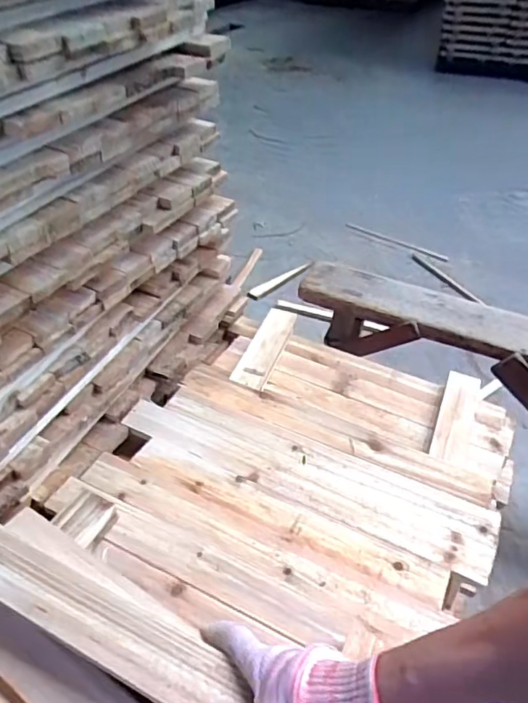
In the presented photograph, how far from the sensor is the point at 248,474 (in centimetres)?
71.7

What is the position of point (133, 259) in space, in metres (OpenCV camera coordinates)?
(-0.180, -0.126, 0.732)

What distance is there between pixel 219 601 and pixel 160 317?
1.400ft

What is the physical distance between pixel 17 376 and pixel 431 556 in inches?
20.87

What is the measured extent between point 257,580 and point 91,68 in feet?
1.975

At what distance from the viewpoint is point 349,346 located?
49.14 inches

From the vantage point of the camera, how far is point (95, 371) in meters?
0.729

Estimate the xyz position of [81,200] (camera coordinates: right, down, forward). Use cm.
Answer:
(-21.5, -17.9, 63.0)

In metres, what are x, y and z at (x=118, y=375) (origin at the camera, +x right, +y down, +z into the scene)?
(-0.205, 0.033, 0.752)

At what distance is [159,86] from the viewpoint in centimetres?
66.5

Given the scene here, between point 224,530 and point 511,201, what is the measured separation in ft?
8.330

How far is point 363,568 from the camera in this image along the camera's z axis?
24.43 inches

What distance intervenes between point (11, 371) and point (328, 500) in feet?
1.360

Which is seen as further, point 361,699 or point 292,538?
point 292,538

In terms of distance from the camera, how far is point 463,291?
2059 mm

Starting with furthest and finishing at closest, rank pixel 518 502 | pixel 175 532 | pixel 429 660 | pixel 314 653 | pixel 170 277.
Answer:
pixel 518 502, pixel 170 277, pixel 175 532, pixel 314 653, pixel 429 660

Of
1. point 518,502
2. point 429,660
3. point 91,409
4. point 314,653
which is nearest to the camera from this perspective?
point 429,660

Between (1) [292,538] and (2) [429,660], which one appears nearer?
(2) [429,660]

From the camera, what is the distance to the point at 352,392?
0.893 m

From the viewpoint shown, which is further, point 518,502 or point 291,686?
point 518,502

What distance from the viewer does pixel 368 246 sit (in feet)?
7.303

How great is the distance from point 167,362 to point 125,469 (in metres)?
0.200

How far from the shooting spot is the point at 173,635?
0.446 meters
